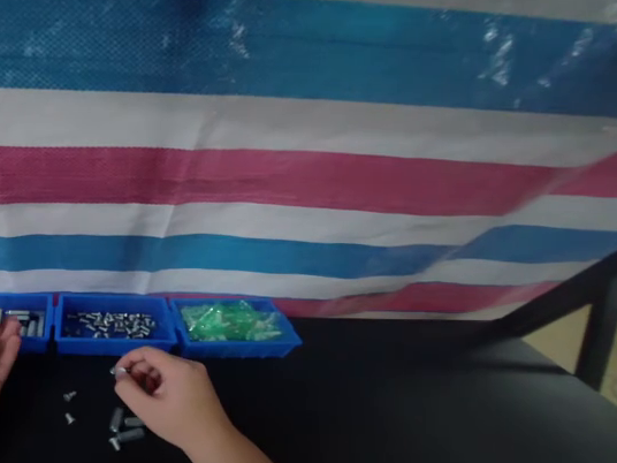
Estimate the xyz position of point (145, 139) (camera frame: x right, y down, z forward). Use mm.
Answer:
(-121, -107, 299)

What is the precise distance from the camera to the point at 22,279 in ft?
1.151

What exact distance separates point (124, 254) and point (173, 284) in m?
0.104

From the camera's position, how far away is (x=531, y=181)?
54.6 cm

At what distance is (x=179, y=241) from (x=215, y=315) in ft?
0.452

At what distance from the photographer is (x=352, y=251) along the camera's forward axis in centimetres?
53.0

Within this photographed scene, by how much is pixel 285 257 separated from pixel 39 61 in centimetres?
37.6

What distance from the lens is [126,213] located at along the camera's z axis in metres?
0.347

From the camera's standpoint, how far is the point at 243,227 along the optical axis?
434 mm

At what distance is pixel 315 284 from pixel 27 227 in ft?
1.287

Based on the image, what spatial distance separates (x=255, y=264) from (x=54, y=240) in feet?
0.829

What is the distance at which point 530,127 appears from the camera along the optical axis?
1.594ft

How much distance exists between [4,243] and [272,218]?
0.300 metres

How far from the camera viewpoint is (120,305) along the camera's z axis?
17.56 inches

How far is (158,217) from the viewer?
14.62 inches

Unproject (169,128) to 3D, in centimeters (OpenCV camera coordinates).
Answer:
(-10.1, -11.6, 30.4)

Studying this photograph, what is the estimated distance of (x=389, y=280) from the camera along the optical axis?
0.641 metres

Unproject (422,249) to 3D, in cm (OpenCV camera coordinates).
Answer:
(12.3, 3.1, 58.8)
